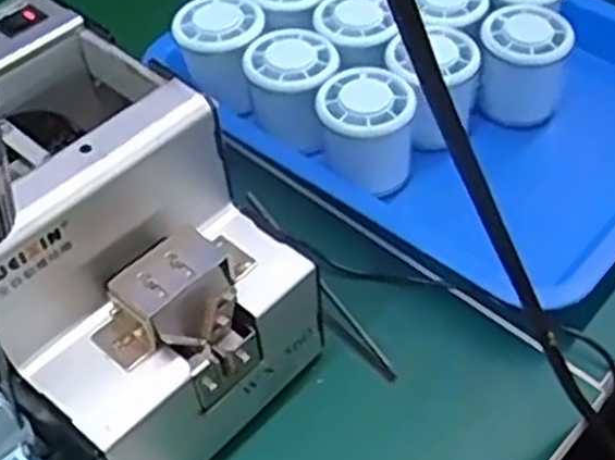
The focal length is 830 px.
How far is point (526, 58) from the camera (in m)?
0.518
